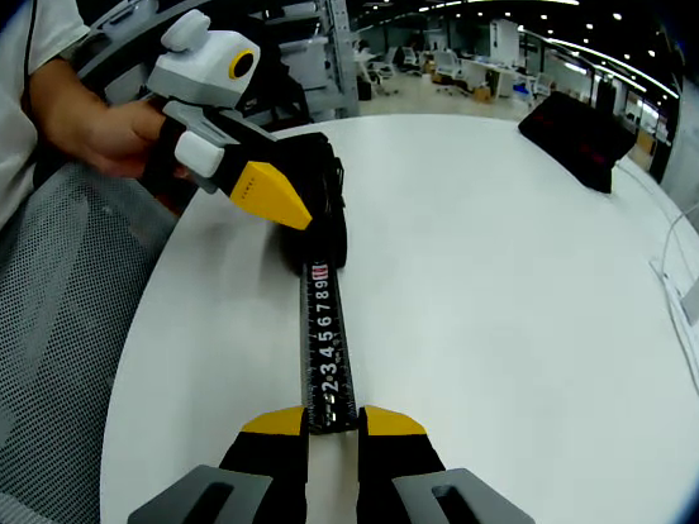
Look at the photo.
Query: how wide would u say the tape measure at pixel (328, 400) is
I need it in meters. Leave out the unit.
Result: 0.022
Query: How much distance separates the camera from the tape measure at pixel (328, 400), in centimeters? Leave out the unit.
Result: 11.6
